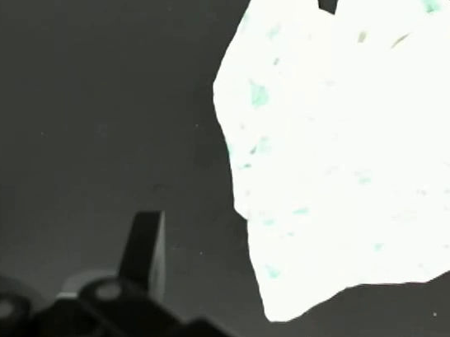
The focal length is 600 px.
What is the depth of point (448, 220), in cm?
33.9
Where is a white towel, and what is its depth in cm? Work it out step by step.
Position in the image: (369, 139)
Edge pixels: (247, 9), (448, 271)
Span in pixels = sqrt((448 - 247)^2 + (271 - 9)^2) = 330 px
True span ≈ 18.9 cm
Distance from the camera = focal length * true span / span in pixels = 600 * 18.9 / 330 = 34.4 cm
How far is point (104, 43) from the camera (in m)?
0.359
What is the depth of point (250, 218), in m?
0.345
